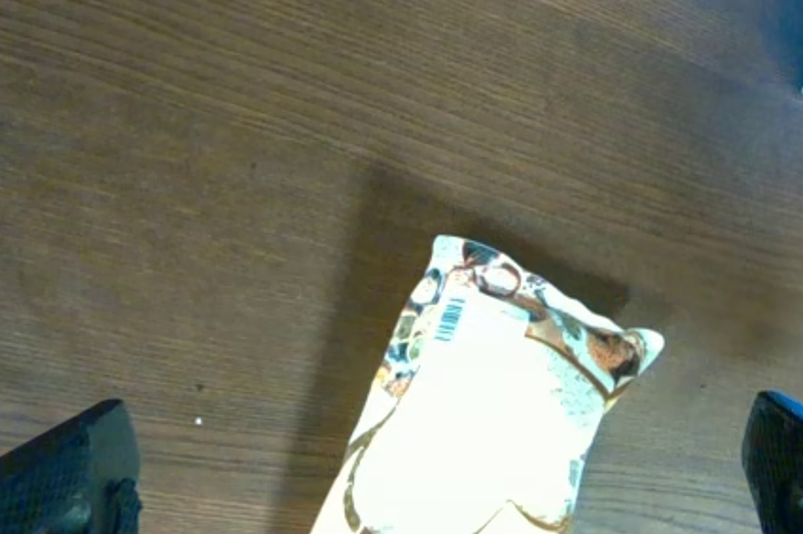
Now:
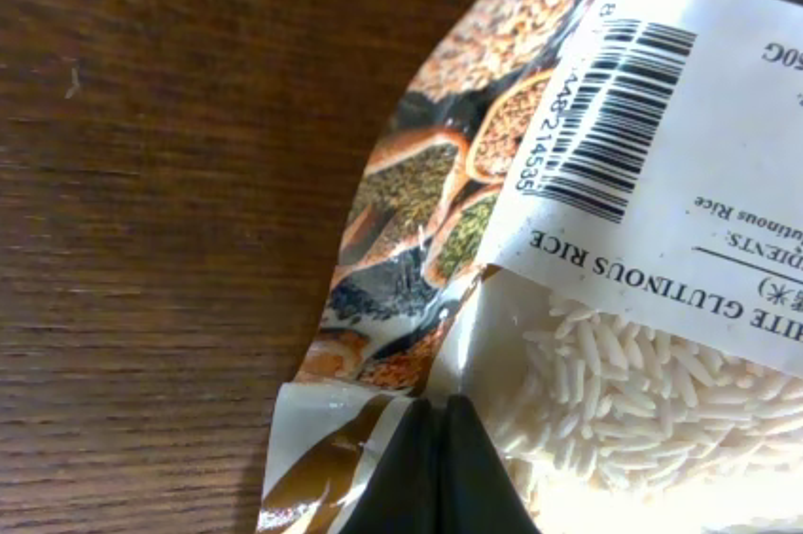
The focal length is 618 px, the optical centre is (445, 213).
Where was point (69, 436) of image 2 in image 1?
[273, 386]
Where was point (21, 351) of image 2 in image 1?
[269, 359]
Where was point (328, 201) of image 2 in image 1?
[351, 329]
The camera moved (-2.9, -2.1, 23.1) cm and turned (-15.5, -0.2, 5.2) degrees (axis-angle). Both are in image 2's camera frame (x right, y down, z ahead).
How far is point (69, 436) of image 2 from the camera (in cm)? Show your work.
Same point in image 1: (273, 386)
Lens distortion: small
Without the rotation = (273, 386) rotated by (15.5, 0.2, -5.2) degrees = (290, 229)
Disparity in x = 290 − 69 = 221 px
Pixels from centre = 290 − 445 = -155 px
Depth = (focal length × move right − pixels from centre × move ahead) / disparity = (618 × (-2.9) − (-155) × 23.1) / 221 = (-1792.2 − (-3580.5)) / 221 = 1788.3 / 221 = 8.1 cm
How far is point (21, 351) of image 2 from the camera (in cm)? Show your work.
Same point in image 1: (269, 359)
Lens distortion: small
Without the rotation = (269, 359) rotated by (15.5, 0.2, -5.2) degrees = (283, 204)
Disparity in x = 283 − 21 = 262 px
Pixels from centre = 283 − 445 = -162 px
Depth = (focal length × move right − pixels from centre × move ahead) / disparity = (618 × (-2.9) − (-162) × 23.1) / 262 = (-1792.2 − (-3742.2)) / 262 = 1950 / 262 = 7.4 cm
